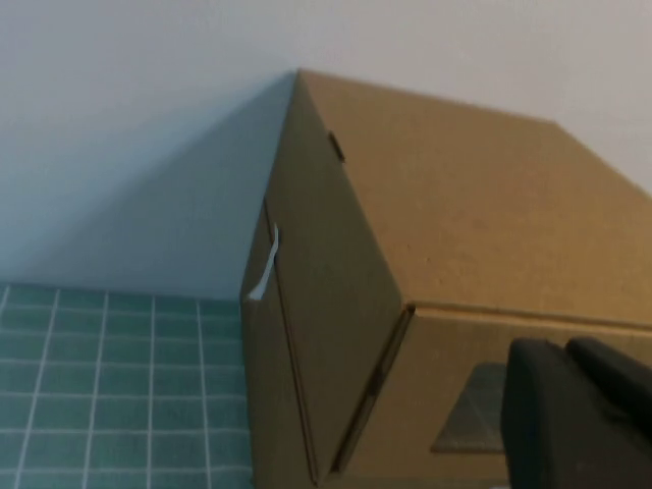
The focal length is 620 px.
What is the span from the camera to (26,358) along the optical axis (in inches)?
22.93

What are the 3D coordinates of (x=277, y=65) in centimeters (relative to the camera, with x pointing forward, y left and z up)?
(54.6, 4.5, 16.2)

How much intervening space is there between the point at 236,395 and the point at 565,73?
1.441 feet

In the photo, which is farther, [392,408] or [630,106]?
[630,106]

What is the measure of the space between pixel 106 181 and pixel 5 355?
0.610ft

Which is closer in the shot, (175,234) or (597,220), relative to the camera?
(597,220)

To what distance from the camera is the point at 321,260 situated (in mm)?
413

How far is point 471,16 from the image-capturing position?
0.55m

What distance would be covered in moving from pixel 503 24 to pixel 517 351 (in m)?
0.51

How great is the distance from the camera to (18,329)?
61.1 cm

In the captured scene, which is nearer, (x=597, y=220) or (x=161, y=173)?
(x=597, y=220)

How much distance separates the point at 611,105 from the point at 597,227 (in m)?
0.26

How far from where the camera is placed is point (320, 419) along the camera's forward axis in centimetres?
37.3

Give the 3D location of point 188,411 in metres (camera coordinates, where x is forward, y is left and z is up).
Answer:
(0.570, 0.128, -0.147)

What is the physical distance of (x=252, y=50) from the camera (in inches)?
21.03

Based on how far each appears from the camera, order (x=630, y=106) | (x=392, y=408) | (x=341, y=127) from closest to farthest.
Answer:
(x=392, y=408)
(x=341, y=127)
(x=630, y=106)

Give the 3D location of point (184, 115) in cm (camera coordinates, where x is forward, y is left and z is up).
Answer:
(56.0, 12.9, 12.2)

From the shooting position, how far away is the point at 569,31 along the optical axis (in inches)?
22.43

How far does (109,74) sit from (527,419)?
0.51 metres

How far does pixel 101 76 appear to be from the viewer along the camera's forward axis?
0.53 metres

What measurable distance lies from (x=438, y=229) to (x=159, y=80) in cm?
30.8

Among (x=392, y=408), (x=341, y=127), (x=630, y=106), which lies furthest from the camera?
(x=630, y=106)

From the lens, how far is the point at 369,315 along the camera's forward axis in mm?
319
